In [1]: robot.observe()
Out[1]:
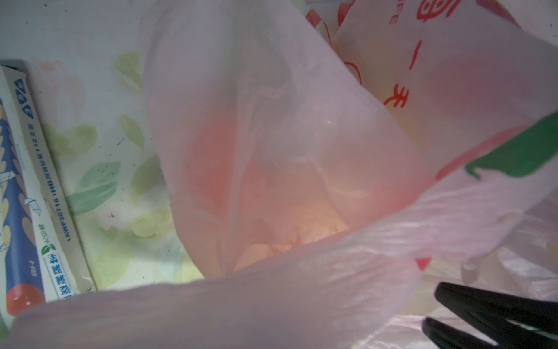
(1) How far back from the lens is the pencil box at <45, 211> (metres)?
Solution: 0.133 meters
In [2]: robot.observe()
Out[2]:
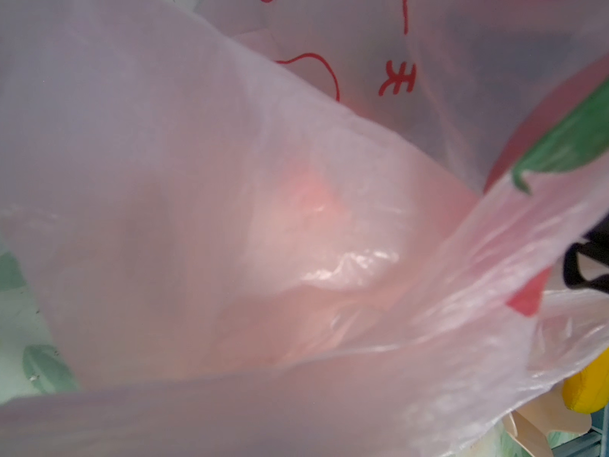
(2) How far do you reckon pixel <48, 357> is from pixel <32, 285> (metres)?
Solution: 0.037 meters
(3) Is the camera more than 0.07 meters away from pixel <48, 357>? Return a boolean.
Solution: true
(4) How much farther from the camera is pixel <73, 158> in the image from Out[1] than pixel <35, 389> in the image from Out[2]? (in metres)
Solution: 0.027 meters
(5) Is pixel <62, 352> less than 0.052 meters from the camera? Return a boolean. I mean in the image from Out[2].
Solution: false
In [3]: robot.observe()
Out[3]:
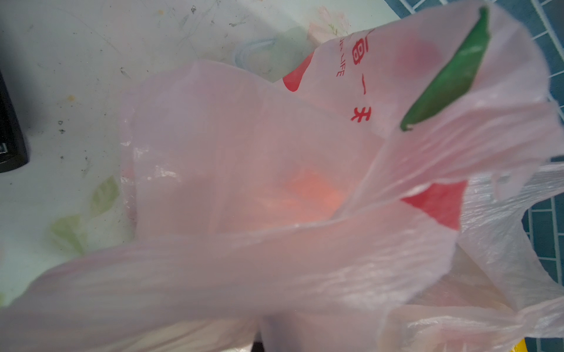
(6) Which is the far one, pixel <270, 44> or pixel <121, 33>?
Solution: pixel <270, 44>
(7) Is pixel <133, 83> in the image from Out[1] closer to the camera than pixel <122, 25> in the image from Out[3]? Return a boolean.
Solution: true
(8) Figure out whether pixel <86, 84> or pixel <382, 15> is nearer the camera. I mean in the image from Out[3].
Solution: pixel <86, 84>
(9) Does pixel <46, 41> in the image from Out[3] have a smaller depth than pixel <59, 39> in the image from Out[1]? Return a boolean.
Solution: false
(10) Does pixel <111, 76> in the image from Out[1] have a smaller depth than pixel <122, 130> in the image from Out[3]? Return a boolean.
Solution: true
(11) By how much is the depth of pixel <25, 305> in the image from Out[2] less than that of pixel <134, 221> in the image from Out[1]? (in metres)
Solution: 0.046 meters
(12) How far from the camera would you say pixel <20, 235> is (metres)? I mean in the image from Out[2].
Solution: 0.116 meters
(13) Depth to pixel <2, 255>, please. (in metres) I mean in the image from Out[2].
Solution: 0.114 meters
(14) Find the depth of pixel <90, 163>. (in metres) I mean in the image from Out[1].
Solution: 0.148 meters
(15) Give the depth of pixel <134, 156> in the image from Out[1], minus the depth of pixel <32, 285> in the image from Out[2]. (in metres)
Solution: 0.038 meters
